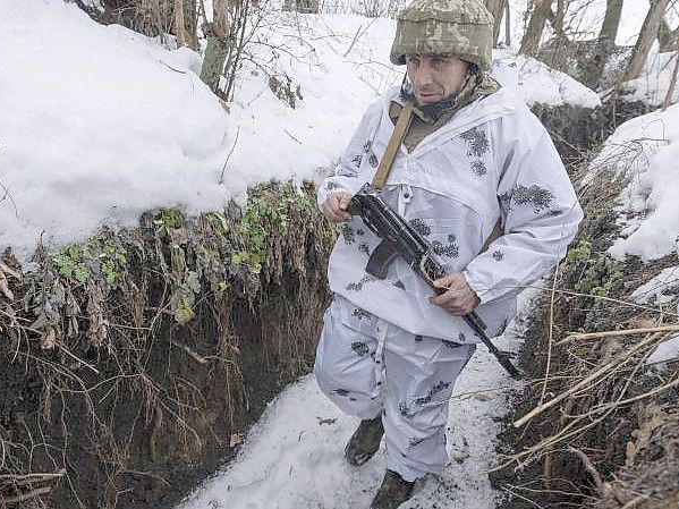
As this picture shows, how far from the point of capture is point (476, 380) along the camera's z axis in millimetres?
3490

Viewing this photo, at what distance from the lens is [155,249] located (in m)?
2.34

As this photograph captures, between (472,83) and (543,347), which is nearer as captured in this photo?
(472,83)

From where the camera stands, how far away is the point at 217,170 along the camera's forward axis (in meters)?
2.65

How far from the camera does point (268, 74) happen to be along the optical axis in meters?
3.70

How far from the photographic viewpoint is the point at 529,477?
2548mm

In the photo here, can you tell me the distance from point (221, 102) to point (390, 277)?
5.39 feet

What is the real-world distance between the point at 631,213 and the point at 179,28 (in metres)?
2.96

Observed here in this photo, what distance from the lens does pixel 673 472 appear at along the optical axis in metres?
1.08

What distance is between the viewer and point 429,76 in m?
1.92

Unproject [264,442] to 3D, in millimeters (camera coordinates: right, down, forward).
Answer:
(-436, 1105, 3056)

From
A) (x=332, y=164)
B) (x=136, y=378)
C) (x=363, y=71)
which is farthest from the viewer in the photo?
(x=363, y=71)

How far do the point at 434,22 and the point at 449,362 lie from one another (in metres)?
1.35

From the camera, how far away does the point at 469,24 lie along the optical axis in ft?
6.04

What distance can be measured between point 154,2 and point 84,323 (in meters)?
1.99

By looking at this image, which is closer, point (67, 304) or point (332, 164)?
point (67, 304)

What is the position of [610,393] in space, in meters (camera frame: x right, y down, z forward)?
(0.94, 0.48, 1.73)

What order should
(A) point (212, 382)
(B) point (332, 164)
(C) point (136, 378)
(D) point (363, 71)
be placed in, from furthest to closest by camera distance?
1. (D) point (363, 71)
2. (B) point (332, 164)
3. (A) point (212, 382)
4. (C) point (136, 378)

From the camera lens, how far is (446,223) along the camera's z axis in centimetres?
197

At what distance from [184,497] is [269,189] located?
66.3 inches

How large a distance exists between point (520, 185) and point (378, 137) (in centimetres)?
61

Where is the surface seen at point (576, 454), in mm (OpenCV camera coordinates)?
(850, 715, 1800)

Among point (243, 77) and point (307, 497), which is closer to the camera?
point (307, 497)
